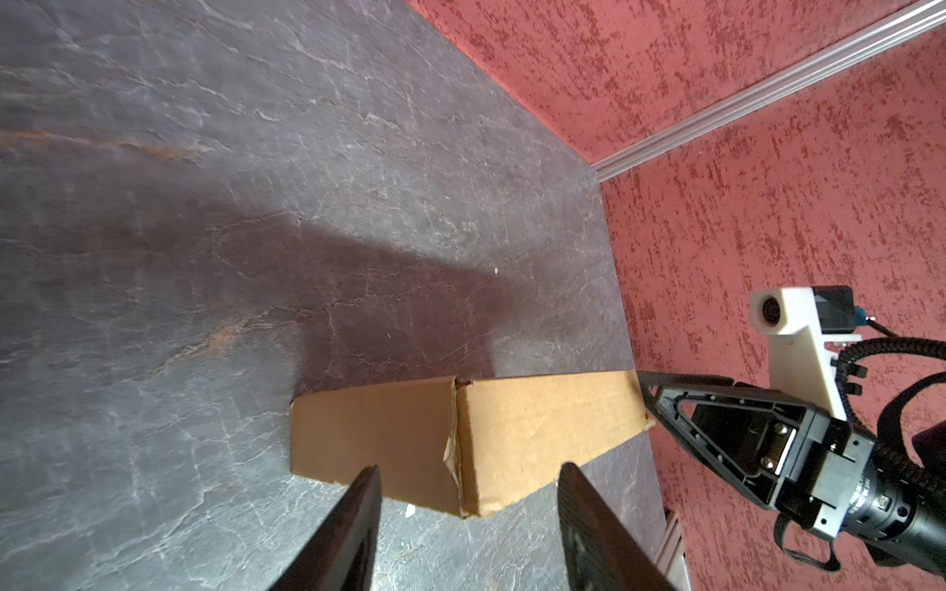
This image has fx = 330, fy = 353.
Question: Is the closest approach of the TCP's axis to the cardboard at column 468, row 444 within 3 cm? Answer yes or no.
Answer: Yes

